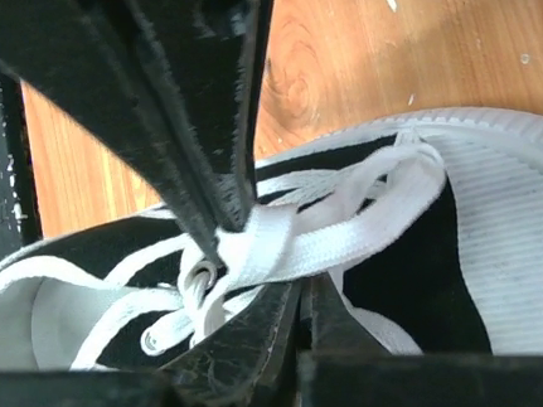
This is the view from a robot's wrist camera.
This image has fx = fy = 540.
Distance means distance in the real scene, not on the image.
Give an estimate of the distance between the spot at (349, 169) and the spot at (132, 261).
Around 0.072 m, point to point.

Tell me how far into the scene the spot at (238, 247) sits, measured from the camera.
Its depth is about 0.129 m.

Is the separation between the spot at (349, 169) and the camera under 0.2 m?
Yes

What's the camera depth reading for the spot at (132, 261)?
0.171 m from the camera.

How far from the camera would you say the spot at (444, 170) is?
The depth is 0.144 m.

